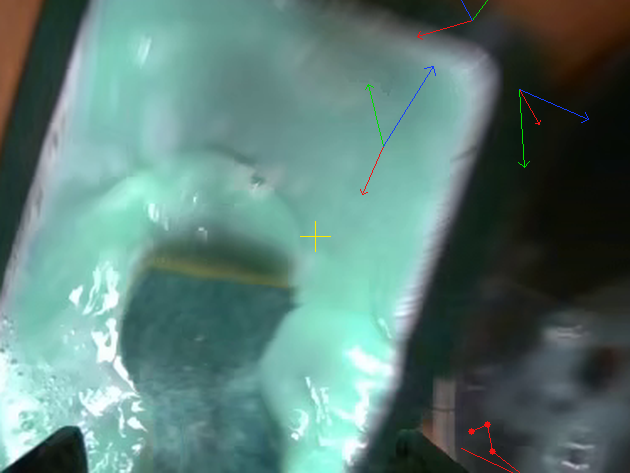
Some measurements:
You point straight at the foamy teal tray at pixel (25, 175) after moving 0.09 metres to the left and 0.01 metres up.
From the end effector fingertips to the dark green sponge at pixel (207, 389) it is 0.14 metres.
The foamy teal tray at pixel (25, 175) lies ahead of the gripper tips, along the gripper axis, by 0.15 metres.
